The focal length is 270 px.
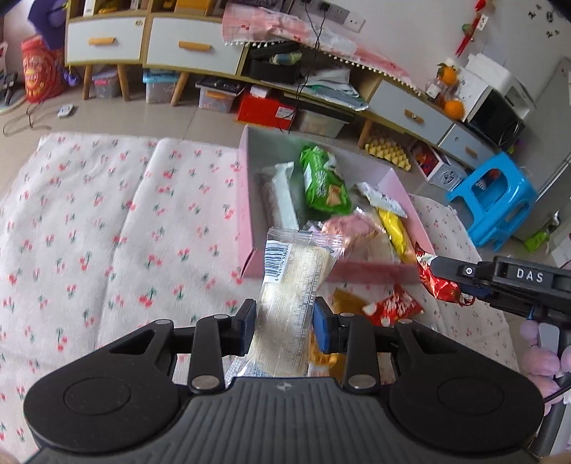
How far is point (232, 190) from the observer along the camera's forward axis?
0.31 m

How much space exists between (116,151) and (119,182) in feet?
0.20

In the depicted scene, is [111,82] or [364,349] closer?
[364,349]

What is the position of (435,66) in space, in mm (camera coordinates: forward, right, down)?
(992, 798, -922)

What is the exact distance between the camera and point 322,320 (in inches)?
4.49

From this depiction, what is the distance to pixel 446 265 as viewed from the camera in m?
0.17

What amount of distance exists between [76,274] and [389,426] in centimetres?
25.4

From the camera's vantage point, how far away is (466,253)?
417mm

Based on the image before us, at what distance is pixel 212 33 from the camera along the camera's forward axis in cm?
68.7

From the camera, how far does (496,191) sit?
119.6 centimetres

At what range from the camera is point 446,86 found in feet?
3.08

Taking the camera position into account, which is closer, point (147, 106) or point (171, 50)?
point (171, 50)

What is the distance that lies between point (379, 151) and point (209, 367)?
52.59 inches

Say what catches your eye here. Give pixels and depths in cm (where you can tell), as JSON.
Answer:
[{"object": "long white pack", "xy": [282, 195], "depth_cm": 28.2}, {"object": "yellow pack", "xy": [394, 228], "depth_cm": 31.9}, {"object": "pink box", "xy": [245, 200], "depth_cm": 25.3}, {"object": "blue stool", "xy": [493, 200]}, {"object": "small white bag", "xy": [384, 200], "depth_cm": 34.6}, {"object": "orange-brown wrapper", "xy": [344, 300], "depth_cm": 26.8}]

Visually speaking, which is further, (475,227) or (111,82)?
(475,227)

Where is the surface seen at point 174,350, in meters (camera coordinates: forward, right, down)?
(0.085, -0.039, 0.039)

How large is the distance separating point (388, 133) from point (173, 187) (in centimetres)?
142.3

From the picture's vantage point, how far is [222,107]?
0.98 metres
